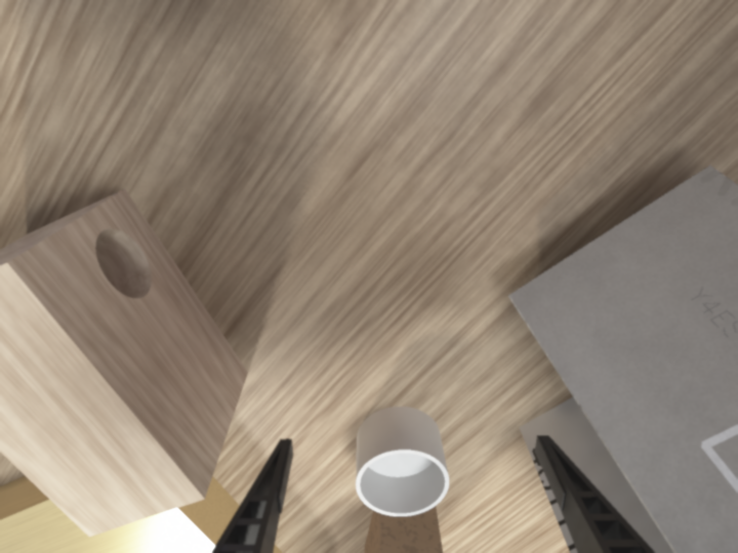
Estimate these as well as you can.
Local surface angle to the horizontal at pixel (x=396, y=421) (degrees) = 90
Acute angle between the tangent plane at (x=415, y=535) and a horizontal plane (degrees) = 90
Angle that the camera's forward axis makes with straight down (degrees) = 26
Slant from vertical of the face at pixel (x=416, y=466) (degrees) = 89
